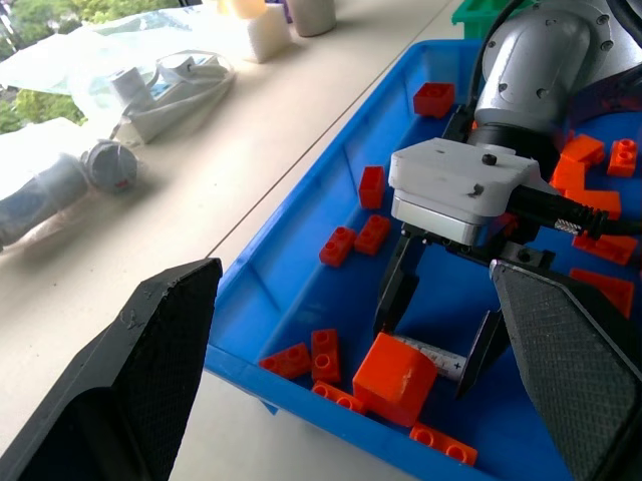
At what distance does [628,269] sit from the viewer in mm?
226

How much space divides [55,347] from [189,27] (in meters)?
0.417

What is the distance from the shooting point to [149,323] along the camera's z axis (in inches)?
2.57

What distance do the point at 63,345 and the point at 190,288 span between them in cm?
27.1

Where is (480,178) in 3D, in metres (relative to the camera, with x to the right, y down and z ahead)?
(0.058, -0.024, 0.141)

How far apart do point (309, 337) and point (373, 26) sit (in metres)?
0.508

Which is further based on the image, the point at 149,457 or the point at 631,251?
the point at 631,251

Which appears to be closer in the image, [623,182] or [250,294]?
[250,294]

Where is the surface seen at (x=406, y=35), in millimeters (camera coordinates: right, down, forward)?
(117, -286, 526)

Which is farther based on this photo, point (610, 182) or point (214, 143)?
point (214, 143)

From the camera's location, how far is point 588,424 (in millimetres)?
64

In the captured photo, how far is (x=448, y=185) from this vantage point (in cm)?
14.7

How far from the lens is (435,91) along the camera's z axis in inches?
14.31

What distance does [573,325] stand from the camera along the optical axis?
6.9cm

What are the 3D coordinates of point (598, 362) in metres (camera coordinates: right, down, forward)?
(0.045, 0.018, 0.063)

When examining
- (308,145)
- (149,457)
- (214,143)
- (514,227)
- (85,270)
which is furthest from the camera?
(214,143)

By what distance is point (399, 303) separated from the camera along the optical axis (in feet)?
0.701

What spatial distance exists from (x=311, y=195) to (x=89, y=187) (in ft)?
0.865

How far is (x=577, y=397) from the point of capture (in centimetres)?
6.7

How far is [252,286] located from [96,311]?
158 millimetres

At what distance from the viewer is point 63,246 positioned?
368 millimetres

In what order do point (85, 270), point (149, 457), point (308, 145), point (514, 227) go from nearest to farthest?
1. point (149, 457)
2. point (514, 227)
3. point (85, 270)
4. point (308, 145)
